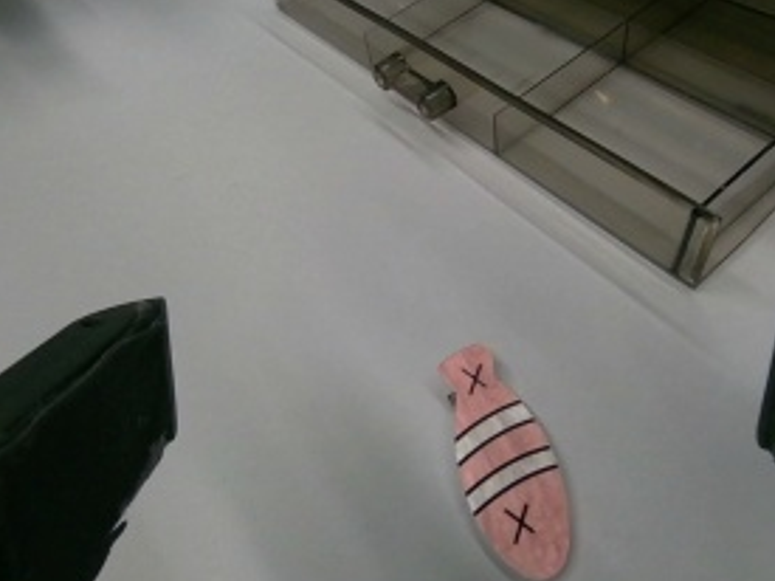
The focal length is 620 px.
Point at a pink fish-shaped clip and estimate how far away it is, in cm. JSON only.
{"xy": [514, 478], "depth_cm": 14.7}
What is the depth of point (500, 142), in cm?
20.8
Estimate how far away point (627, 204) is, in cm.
17.2
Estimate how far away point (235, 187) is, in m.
0.224
